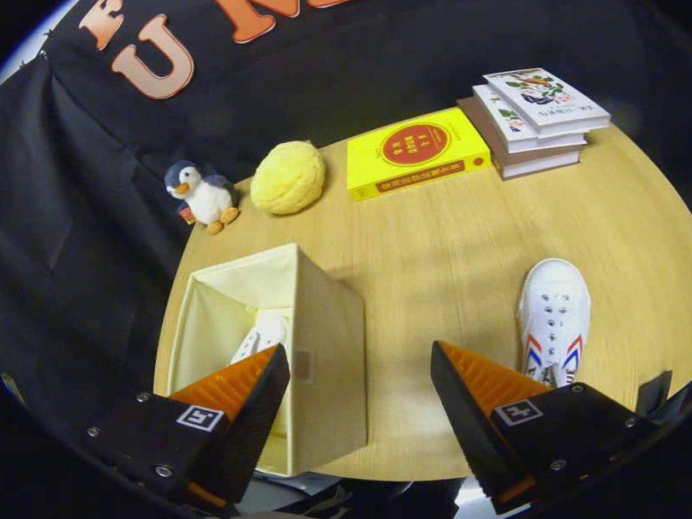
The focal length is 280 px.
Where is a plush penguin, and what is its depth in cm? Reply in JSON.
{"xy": [204, 193], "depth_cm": 61.9}
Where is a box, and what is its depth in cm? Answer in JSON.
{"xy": [420, 150], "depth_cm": 49.4}
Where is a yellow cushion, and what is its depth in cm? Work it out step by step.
Location: (288, 182)
Endpoints: (253, 177), (324, 177)
Size in the image = 324 - 253 = 71 px
True size: about 14.1 cm
Depth = focal length * true size / size in the image = 280 * 14.1 / 71 = 55.6 cm
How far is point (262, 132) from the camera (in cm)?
76.2
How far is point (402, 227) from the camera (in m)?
0.46
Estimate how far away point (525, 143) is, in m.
0.38
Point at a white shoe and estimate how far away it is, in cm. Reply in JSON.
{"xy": [554, 304], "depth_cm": 24.8}
